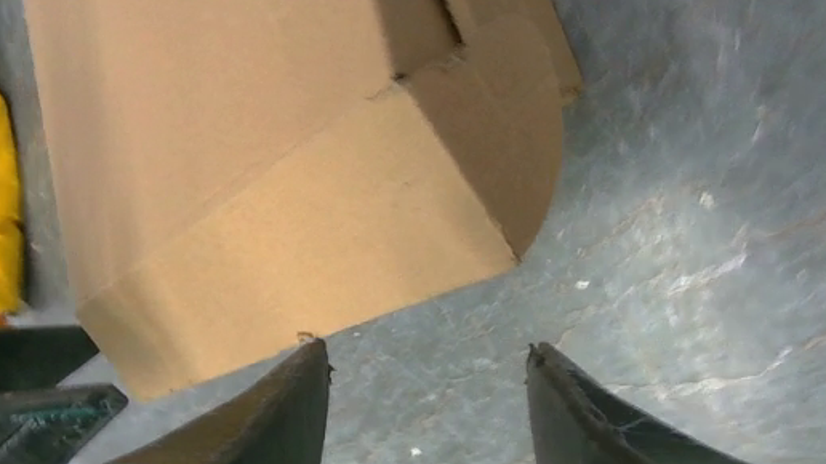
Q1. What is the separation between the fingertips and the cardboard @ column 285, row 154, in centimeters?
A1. Distance is 8.3 centimeters.

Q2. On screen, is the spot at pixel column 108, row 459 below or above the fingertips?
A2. In the picture, the spot at pixel column 108, row 459 is below the fingertips.

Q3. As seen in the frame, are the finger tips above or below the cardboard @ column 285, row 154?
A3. In the frame, the finger tips are below the cardboard @ column 285, row 154.

